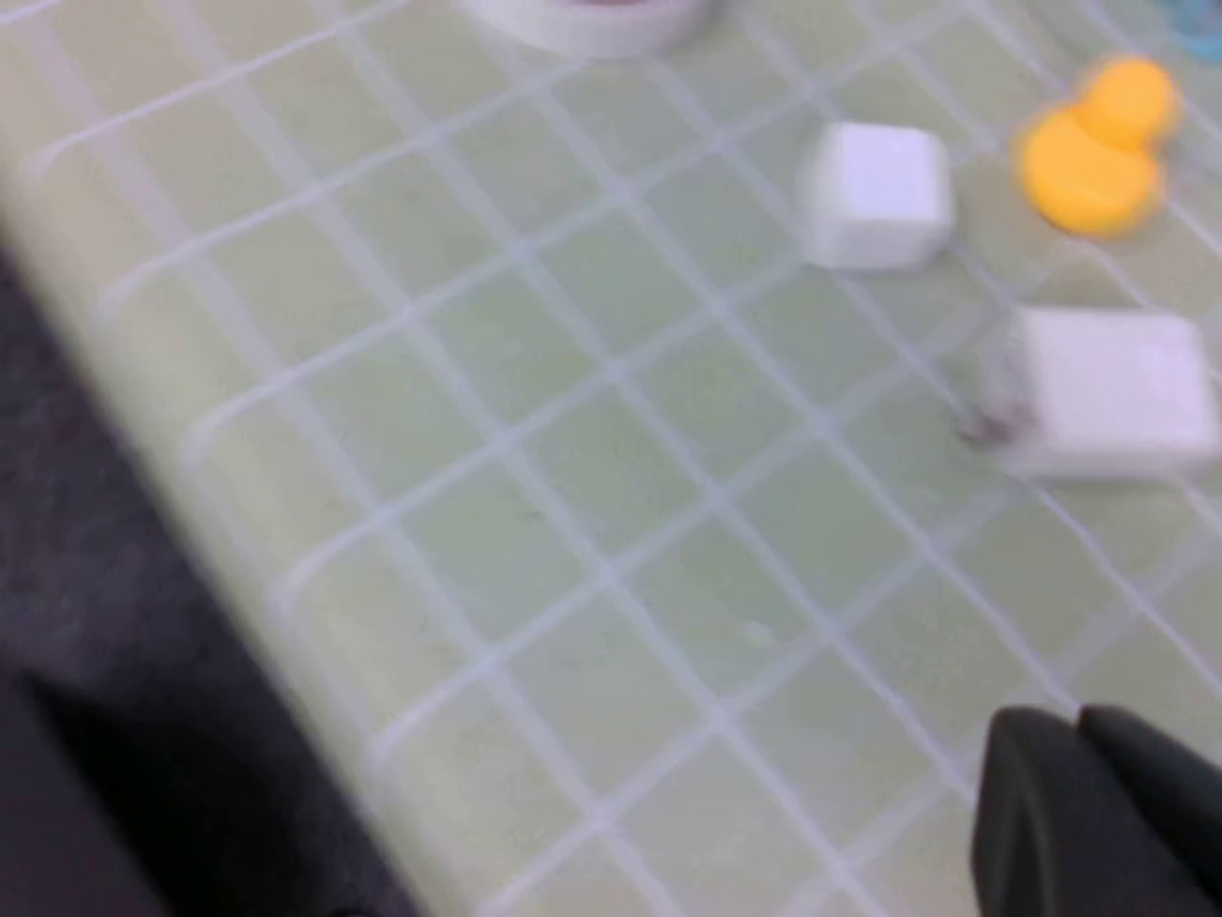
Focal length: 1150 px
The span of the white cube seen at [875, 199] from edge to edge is 47 mm.
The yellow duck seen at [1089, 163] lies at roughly 365 mm from the camera.
